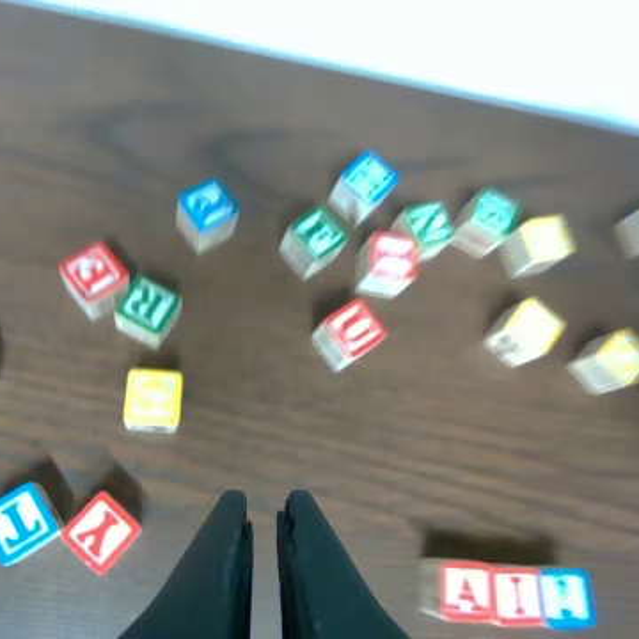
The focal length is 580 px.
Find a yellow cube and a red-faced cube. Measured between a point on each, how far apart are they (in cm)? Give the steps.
Yellow cube: pixel (155, 384), depth ≈ 32.3 cm
Red-faced cube: pixel (96, 276), depth ≈ 33.7 cm
Difference in the image plane ≈ 7.2 cm
Depth difference = 33.7 - 32.3 = 1.4 cm
Total distance = √(difference in the image plane² + depth difference²) = √(7.2² + 1.4²) = 7.3 cm
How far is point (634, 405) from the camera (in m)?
0.409
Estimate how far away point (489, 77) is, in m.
0.462
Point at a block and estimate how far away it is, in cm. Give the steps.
Position in the image: (103, 531)
Edge pixels: (79, 511), (123, 555)
Span in pixels = √((123 - 79)² + (555 - 511)²) = 62 px
Physical span ≈ 3.2 cm
Distance = focal length · physical span / span in pixels = 580 · 3.2 / 62 = 29.9 cm
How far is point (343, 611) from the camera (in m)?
0.058
